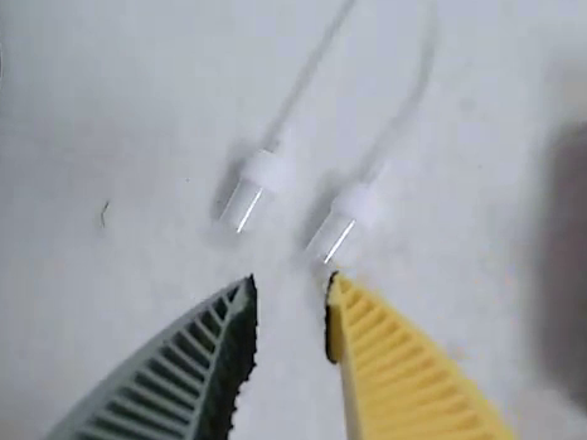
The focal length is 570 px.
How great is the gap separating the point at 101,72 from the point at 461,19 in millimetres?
194

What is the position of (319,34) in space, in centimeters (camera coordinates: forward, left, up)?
(30.2, -1.4, 9.9)

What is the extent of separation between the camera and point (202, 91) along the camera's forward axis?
0.298 meters

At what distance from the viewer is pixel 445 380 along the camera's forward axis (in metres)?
0.098

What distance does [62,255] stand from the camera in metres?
0.285

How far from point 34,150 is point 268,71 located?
128mm

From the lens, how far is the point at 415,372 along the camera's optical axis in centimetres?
10.1

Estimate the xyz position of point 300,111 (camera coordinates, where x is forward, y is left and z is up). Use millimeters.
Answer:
(295, -4, 57)

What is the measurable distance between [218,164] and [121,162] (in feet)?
0.164

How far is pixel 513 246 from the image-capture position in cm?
28.0

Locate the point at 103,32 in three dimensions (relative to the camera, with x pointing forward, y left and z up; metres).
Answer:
(0.305, 0.102, 0.101)

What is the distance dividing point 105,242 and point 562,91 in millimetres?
246

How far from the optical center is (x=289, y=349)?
275 mm

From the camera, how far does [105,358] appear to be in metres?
0.277

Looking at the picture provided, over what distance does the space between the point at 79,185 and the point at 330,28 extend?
0.155 meters

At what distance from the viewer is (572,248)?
0.915 feet

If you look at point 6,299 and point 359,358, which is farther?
point 6,299

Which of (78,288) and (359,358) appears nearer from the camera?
(359,358)

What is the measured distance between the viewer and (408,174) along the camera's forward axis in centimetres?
28.8

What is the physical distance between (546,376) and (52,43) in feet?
0.988
